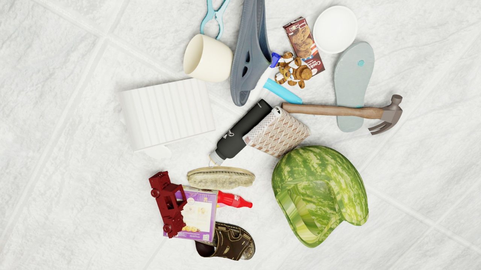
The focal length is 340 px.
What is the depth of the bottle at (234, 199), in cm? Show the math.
Edge pixels: (217, 196), (252, 205)
Actual size parallel to the image plane ≈ 10.7 cm
Apparent size = √((252 - 217)² + (205 - 196)²) = 36 px
Depth = focal length × actual size / apparent size = 340 × 10.7 / 36 = 101.1 cm
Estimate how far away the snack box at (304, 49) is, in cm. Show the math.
Edge pixels: (294, 20), (316, 74)
Actual size parallel to the image plane ≈ 14.6 cm
Apparent size = √((316 - 294)² + (74 - 20)²) = 58 px
Depth = focal length × actual size / apparent size = 340 × 14.6 / 58 = 85.6 cm
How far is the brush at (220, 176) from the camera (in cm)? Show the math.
Edge pixels: (186, 178), (255, 178)
Actual size parallel to the image plane ≈ 19.4 cm
Apparent size = 255 - 186 = 69 px
Depth = focal length × actual size / apparent size = 340 × 19.4 / 69 = 95.6 cm
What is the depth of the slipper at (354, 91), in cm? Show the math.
Edge pixels: (360, 41), (343, 132)
Actual size parallel to the image plane ≈ 24.5 cm
Apparent size = √((360 - 343)² + (132 - 41)²) = 93 px
Depth = focal length × actual size / apparent size = 340 × 24.5 / 93 = 89.6 cm
